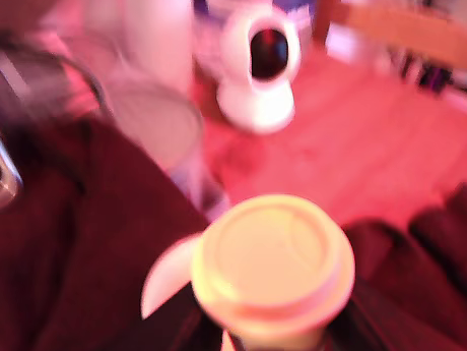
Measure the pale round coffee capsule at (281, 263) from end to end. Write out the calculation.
True size ~ 3.3 cm
Edges: (215, 320), (332, 220)
Size in pixels = sqrt((332 - 215)**2 + (320 - 220)**2) = 154 px
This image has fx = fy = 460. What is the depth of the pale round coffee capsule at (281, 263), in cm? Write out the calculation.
Depth = focal length * true size / size in pixels = 460 * 3.3 / 154 = 9.9 cm
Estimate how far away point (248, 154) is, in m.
0.459
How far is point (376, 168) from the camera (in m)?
0.457
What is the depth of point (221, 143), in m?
0.467
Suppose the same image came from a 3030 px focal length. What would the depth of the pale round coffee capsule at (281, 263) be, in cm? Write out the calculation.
Depth = focal length * true size / size in pixels = 3030 * 3.3 / 154 = 64.9 cm
